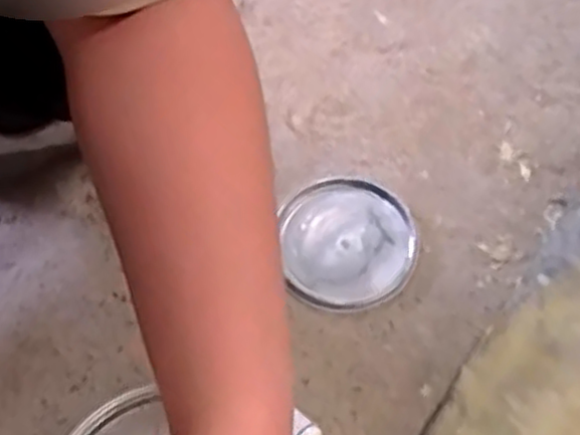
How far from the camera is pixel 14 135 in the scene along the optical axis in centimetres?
67.8

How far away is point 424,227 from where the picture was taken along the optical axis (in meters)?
0.738

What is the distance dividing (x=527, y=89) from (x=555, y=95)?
3.2 centimetres

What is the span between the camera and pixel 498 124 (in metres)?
0.812

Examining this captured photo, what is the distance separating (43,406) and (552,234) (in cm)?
50.1

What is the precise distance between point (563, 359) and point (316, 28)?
0.467 metres

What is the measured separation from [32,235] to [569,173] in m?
0.553

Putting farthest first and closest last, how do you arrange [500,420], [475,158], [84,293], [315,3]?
[315,3]
[475,158]
[84,293]
[500,420]

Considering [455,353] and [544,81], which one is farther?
[544,81]

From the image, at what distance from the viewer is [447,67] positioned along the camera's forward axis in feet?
2.800

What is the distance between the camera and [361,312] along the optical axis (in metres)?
0.691

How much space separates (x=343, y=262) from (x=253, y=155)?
38.9cm

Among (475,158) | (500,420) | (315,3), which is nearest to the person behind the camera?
(500,420)

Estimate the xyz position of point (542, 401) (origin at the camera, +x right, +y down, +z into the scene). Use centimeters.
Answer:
(21.6, 15.8, 63.4)

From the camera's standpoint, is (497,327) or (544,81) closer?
(497,327)

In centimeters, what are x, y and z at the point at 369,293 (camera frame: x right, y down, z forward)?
(7.5, 7.2, 69.6)

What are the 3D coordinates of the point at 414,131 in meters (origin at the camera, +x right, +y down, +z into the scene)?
(0.137, -0.095, 0.810)

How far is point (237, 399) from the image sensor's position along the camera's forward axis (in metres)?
0.289

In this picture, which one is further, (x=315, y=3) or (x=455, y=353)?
(x=315, y=3)

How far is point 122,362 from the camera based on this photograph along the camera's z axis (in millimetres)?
676

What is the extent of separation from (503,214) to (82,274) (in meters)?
0.421

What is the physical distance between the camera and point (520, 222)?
2.428 feet

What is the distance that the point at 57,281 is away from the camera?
0.718 meters
